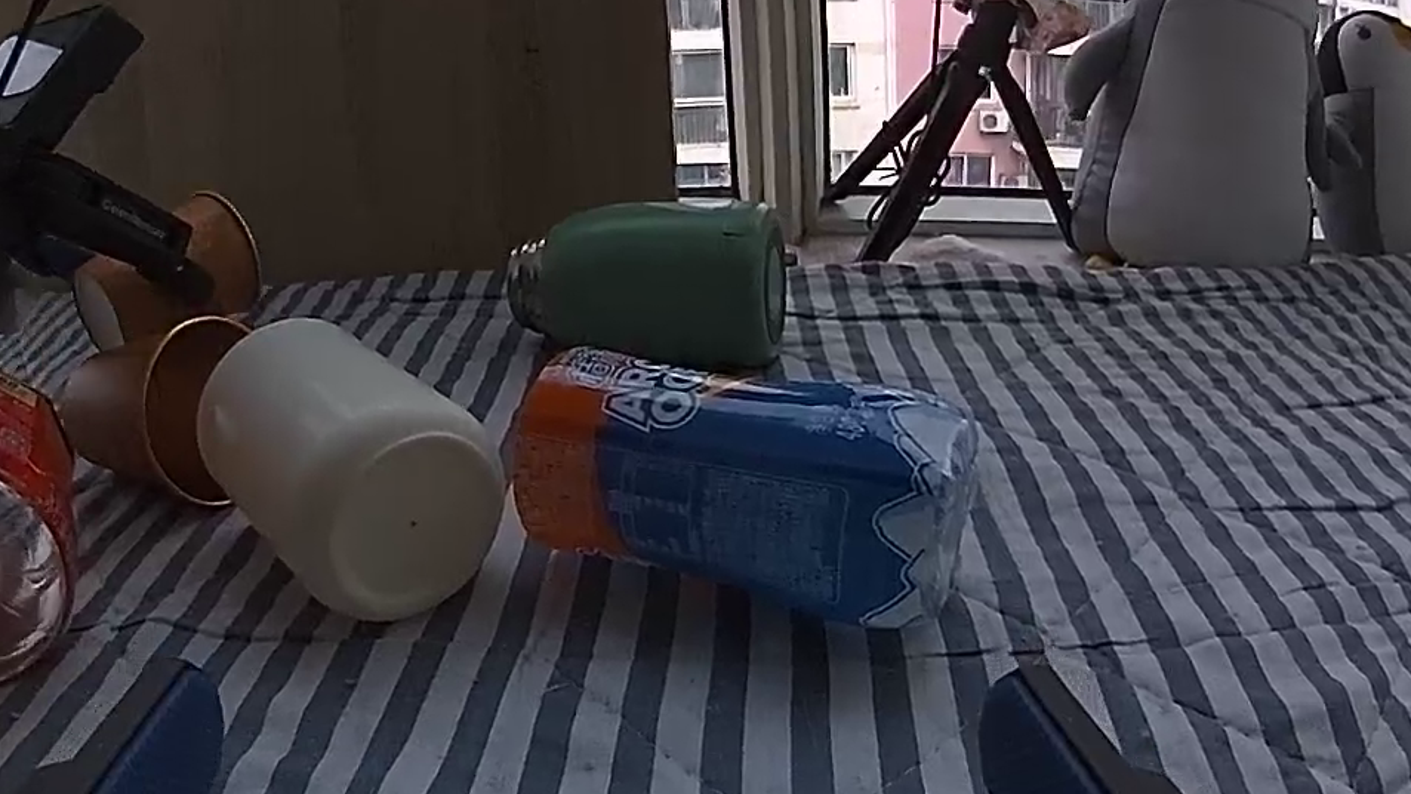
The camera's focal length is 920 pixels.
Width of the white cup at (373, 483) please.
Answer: about 0.066 m
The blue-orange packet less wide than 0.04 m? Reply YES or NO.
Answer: NO
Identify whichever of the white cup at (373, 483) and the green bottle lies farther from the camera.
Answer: the green bottle
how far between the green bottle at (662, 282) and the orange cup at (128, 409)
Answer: about 0.229 m
